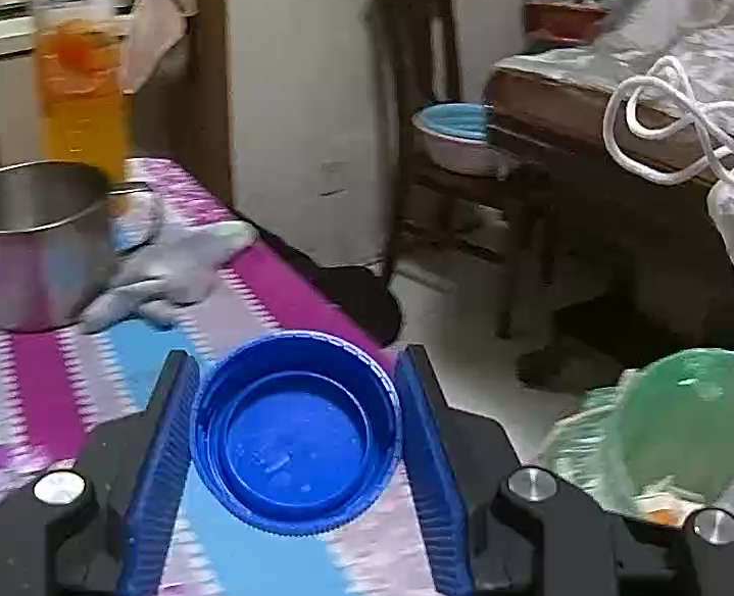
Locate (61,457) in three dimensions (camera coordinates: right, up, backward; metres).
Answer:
(-0.174, -0.098, -0.326)

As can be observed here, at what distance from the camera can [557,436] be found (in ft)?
1.333

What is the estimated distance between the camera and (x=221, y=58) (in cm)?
139.5

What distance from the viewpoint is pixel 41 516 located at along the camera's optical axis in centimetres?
6.7

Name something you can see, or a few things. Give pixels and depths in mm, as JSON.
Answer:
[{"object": "grey glove", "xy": [170, 269], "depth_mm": 447}, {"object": "green bag", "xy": [716, 463], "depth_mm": 458}, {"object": "blue bottle cap", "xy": [295, 433], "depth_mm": 118}, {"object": "steel pot", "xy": [33, 253], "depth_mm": 392}, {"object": "wooden chair", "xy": [397, 55], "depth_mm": 1554}, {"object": "flowered tablecloth", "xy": [49, 402], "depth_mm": 363}]

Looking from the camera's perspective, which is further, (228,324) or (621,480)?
(228,324)

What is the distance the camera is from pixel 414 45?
164.1cm

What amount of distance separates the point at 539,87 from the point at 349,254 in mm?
994

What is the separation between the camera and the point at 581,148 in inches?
33.08

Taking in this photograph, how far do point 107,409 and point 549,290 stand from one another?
5.566 feet

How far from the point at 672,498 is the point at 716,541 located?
18.89 inches

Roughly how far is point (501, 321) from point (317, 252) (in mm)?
590

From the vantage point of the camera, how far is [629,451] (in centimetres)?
45.8

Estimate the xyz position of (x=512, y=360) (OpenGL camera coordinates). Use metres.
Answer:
(0.382, -0.169, -1.605)

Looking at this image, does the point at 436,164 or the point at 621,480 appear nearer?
the point at 621,480

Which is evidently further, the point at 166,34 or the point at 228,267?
the point at 166,34

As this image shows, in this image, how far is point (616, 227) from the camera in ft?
3.063

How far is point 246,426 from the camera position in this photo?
0.117 metres
